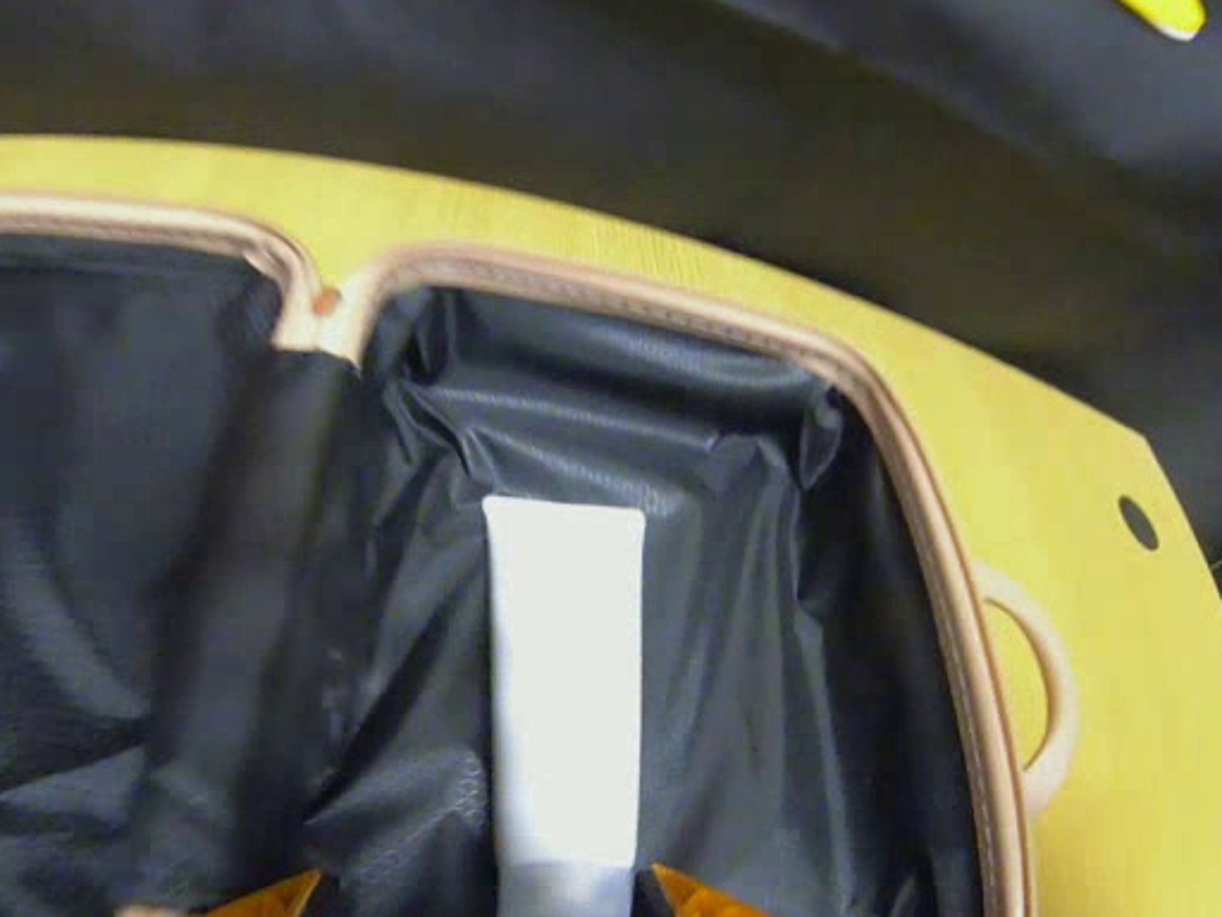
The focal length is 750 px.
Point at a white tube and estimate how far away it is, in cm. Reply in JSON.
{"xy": [562, 545], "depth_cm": 26.4}
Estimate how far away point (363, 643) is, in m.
0.222
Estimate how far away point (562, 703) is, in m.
0.219
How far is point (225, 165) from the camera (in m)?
0.347
